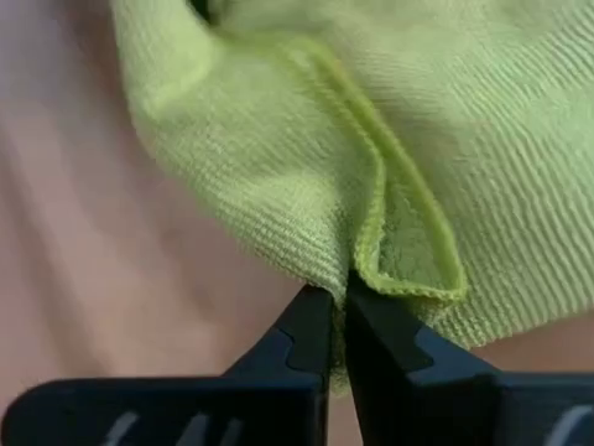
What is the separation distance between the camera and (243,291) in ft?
0.35

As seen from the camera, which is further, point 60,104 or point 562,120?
point 60,104

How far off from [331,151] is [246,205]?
2.6 cm

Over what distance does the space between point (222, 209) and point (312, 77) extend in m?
0.04

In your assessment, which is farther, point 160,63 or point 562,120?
point 160,63

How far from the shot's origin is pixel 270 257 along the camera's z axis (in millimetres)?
99

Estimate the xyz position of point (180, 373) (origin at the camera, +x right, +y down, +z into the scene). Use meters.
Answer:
(-0.032, 0.042, 0.110)

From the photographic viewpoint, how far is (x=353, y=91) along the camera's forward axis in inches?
4.09

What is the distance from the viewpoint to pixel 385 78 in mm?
101

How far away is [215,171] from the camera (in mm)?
107

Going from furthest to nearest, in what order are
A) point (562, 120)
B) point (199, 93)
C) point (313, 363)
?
point (199, 93) > point (562, 120) > point (313, 363)

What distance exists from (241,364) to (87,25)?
121 mm

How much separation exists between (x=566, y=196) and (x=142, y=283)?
0.359ft

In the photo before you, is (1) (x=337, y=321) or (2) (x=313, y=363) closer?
(2) (x=313, y=363)

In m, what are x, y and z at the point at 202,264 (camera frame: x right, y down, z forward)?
(-0.026, 0.012, 0.112)

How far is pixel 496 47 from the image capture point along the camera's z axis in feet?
0.32

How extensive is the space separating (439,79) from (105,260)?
0.10 metres

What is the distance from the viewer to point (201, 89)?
0.11m

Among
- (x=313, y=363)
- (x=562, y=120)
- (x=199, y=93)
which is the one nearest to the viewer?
(x=313, y=363)

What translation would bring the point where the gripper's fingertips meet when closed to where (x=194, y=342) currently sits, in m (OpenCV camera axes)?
(-0.039, 0.014, 0.001)

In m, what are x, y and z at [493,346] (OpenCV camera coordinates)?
(0.049, 0.031, 0.100)

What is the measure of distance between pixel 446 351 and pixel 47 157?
4.96 inches

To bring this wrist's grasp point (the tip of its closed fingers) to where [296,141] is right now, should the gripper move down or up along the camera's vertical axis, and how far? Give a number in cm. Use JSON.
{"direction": "up", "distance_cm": 4.0}

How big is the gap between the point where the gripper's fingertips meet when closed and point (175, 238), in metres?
0.05

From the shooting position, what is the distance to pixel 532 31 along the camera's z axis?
97mm

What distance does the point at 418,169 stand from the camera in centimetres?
10.0

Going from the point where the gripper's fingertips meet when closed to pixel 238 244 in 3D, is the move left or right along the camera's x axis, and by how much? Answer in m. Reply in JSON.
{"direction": "left", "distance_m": 0.026}
